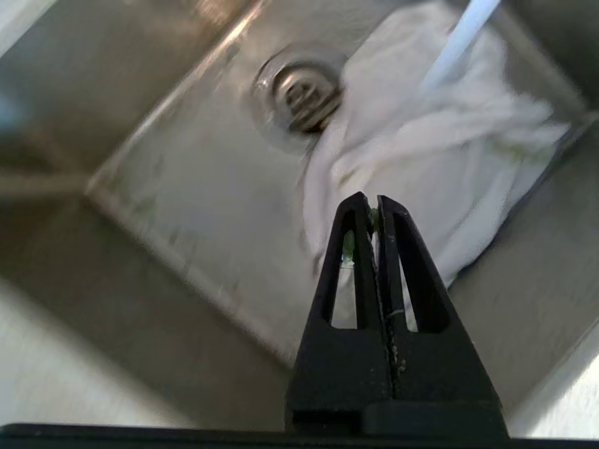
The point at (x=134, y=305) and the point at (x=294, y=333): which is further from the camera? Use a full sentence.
Ranking the point at (x=134, y=305) and the point at (x=294, y=333) by depth, the farther comes out as the point at (x=294, y=333).

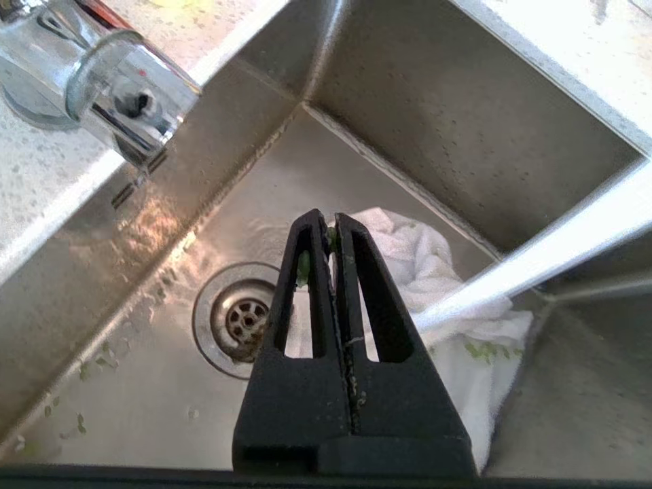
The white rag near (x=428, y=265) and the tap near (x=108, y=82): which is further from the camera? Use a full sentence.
Ranking the white rag near (x=428, y=265) and the tap near (x=108, y=82) by depth, the farther comes out as the white rag.

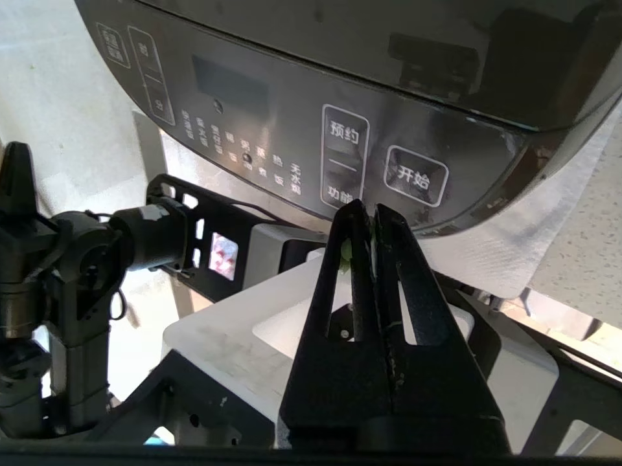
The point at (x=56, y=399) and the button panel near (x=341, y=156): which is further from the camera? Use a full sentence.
Ranking the point at (x=56, y=399) and the button panel near (x=341, y=156) by depth, the farther comes out as the point at (x=56, y=399).

